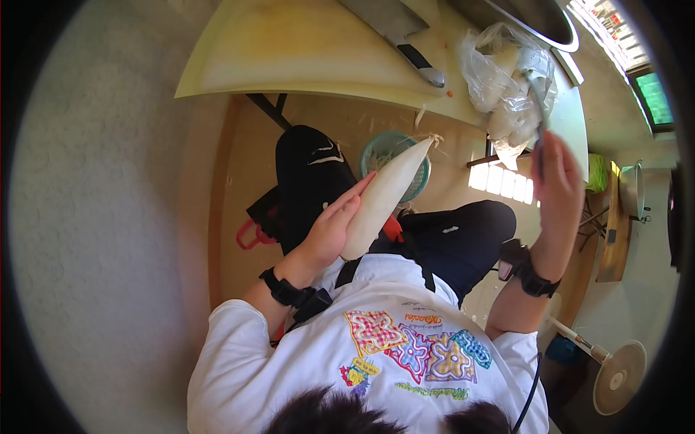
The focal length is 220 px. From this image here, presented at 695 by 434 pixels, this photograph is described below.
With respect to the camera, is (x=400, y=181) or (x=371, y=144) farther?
(x=371, y=144)

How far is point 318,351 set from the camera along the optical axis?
7.51 inches

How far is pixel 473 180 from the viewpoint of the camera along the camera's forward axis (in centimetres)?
103.7

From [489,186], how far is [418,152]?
1.01m

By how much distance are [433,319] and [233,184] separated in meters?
1.15

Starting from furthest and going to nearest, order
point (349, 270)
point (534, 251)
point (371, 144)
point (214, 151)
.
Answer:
point (214, 151), point (371, 144), point (349, 270), point (534, 251)

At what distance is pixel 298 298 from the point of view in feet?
1.09

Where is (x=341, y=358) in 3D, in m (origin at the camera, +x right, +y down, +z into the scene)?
(-0.005, 0.140, 0.187)

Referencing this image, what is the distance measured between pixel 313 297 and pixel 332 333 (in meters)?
0.12

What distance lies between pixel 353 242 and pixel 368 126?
2.788 feet

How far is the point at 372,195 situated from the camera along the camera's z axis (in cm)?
29.4

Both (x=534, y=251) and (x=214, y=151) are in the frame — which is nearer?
(x=534, y=251)

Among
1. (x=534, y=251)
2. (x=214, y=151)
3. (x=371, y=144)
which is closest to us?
(x=534, y=251)

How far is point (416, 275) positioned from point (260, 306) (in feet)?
0.86

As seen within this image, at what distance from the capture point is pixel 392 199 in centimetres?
29.6

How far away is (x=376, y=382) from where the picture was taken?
171mm

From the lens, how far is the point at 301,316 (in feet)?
1.10

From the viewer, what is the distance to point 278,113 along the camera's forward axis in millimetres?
829

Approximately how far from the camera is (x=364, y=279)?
36.2 cm

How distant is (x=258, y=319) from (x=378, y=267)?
0.705ft

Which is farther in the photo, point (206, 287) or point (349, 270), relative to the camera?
point (206, 287)

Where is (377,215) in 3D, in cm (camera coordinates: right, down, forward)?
(4.1, -0.3, 29.8)

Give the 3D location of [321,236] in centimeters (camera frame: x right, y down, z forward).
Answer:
(-3.3, 2.5, 29.0)
